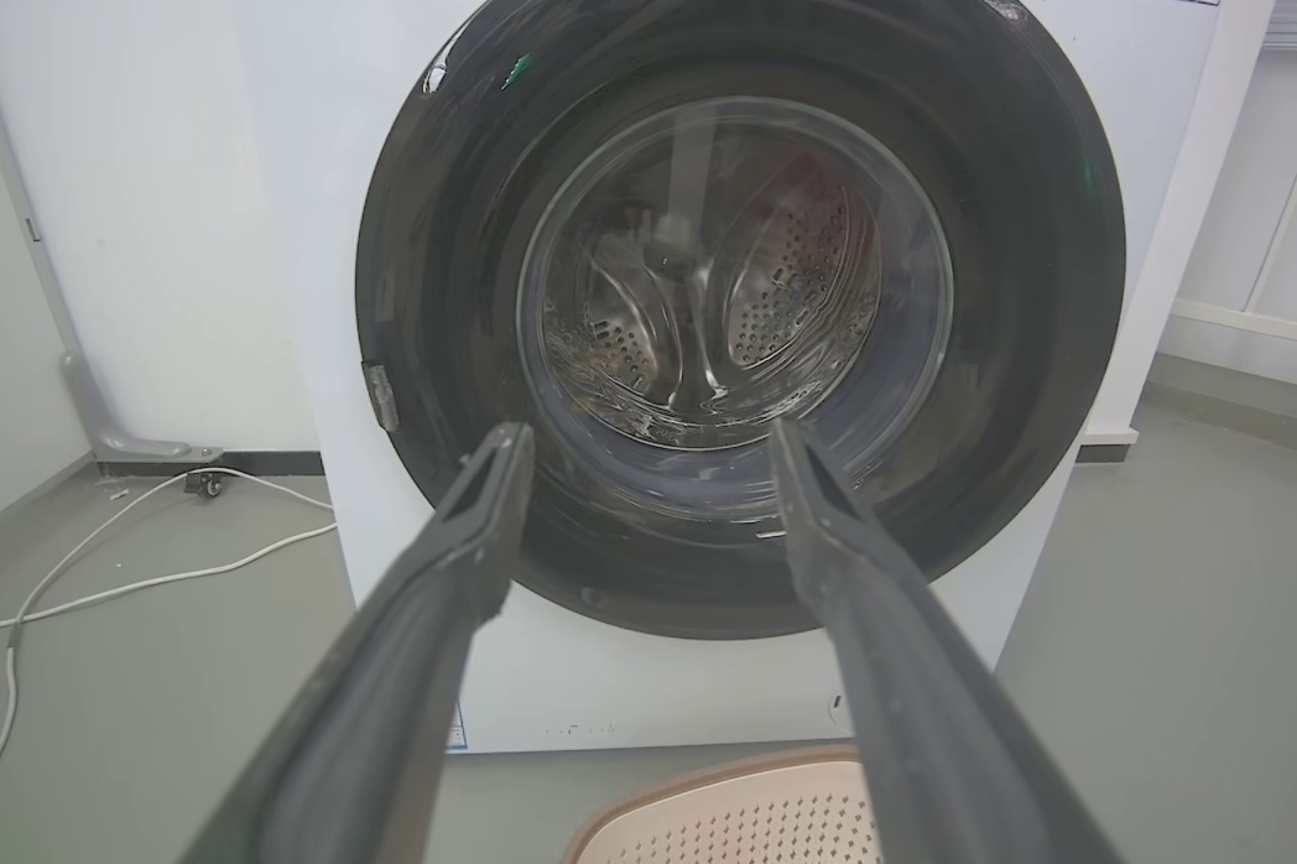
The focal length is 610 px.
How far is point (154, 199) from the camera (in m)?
0.908
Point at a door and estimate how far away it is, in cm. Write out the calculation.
Location: (433, 284)
Edge pixels: (357, 306), (1120, 306)
Apparent span = 1120 - 357 = 763 px
True span ≈ 48.6 cm
Depth = focal length · true span / apparent span = 610 · 48.6 / 763 = 38.9 cm
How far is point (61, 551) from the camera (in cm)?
91.7
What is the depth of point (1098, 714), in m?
0.707
